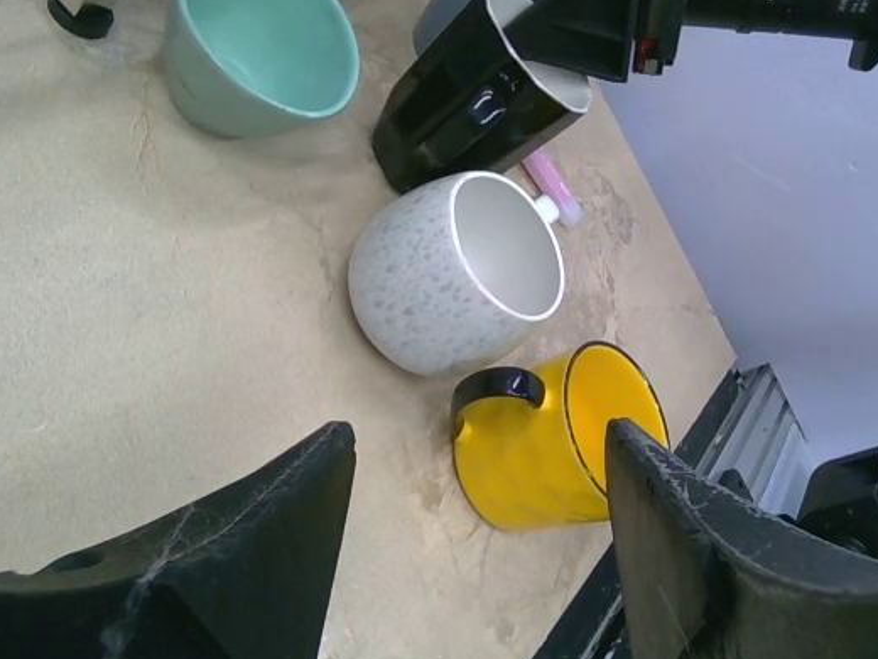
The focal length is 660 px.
If you flipped this picture across its vertical axis, on which side of the teal cup at (x=260, y=39) would the white cup at (x=456, y=267) be: left or right?
Answer:
left
If the teal cup at (x=260, y=39) were pulled directly toward the black handle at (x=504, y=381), would it move to the left or right in the image?
Answer:
right
